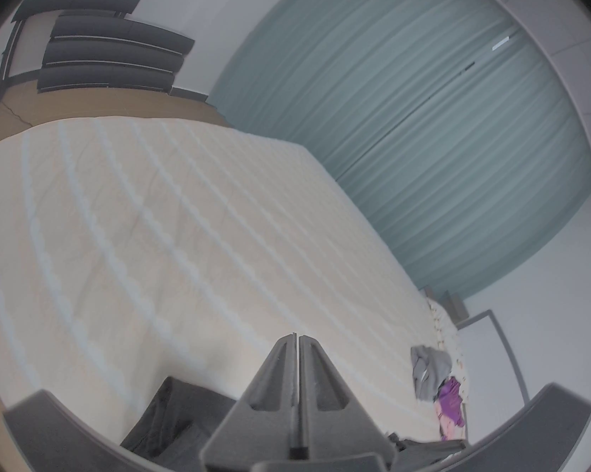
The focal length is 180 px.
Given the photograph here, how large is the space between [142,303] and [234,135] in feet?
1.96

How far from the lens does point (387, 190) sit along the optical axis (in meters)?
1.34

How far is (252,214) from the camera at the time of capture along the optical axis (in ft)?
1.28

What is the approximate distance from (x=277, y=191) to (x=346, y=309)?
1.222 feet

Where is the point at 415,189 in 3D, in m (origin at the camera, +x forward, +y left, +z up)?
(1.253, -0.929, 0.370)

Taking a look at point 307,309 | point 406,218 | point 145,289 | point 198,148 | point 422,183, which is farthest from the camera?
point 406,218

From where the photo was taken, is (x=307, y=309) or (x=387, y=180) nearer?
(x=307, y=309)

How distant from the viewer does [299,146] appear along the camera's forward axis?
1136 millimetres

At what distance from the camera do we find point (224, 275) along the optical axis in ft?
0.86

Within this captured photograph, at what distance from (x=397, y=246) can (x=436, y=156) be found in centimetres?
79.7

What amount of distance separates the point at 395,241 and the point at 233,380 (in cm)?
158.4

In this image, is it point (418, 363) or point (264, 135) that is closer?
point (418, 363)

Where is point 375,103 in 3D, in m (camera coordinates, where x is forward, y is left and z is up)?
(1.141, -0.591, 1.002)

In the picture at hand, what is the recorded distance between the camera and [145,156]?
27.4cm

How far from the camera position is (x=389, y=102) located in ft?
3.60

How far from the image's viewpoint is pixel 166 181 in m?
0.28

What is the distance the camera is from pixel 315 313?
1.133 feet

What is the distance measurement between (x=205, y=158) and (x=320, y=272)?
1.280 feet

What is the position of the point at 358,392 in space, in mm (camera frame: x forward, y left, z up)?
(281, -125, -313)

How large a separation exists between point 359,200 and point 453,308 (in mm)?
1341

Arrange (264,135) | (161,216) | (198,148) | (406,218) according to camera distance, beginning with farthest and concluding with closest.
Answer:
(264,135) → (406,218) → (198,148) → (161,216)

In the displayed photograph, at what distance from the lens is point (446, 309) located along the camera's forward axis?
131.9 cm

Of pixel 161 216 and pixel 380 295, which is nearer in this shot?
pixel 161 216
